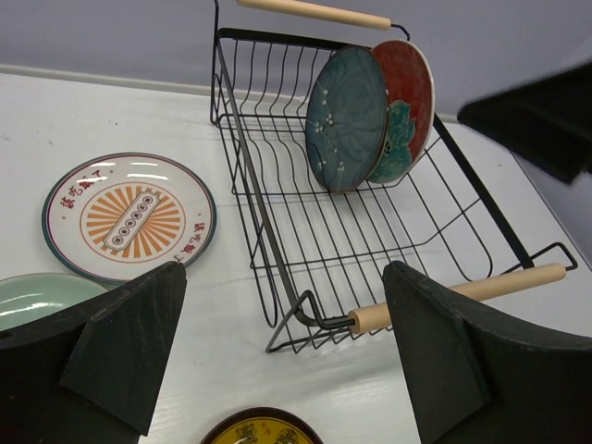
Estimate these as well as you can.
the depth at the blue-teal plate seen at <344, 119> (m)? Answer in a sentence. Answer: Along the camera's viewing axis, the blue-teal plate seen at <344, 119> is 0.53 metres out.
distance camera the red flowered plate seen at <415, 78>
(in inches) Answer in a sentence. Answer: The estimated depth of the red flowered plate seen at <415, 78> from the camera is 19 inches.
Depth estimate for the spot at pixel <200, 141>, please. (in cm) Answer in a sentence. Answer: The spot at pixel <200, 141> appears at a camera distance of 57 centimetres.
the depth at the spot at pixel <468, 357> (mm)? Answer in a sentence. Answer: The z-distance from the camera to the spot at pixel <468, 357> is 78 millimetres.
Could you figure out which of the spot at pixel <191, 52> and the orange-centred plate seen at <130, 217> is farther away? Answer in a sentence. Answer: Between the spot at pixel <191, 52> and the orange-centred plate seen at <130, 217>, the object deeper in the scene is the spot at pixel <191, 52>.
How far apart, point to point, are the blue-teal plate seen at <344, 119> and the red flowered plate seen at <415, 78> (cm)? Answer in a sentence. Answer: Measured in 3D, the distance from the blue-teal plate seen at <344, 119> to the red flowered plate seen at <415, 78> is 11 centimetres.
